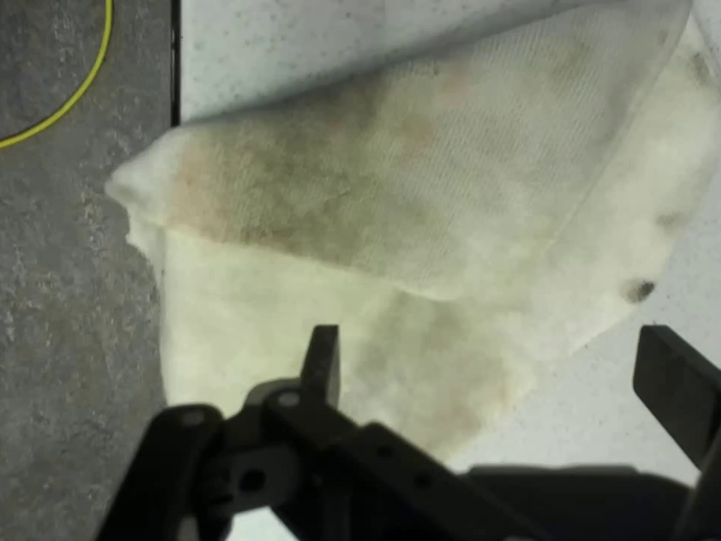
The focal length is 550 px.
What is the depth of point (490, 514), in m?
0.075
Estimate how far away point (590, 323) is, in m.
0.308
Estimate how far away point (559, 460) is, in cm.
36.6
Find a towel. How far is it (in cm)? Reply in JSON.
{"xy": [441, 205], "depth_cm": 24.3}
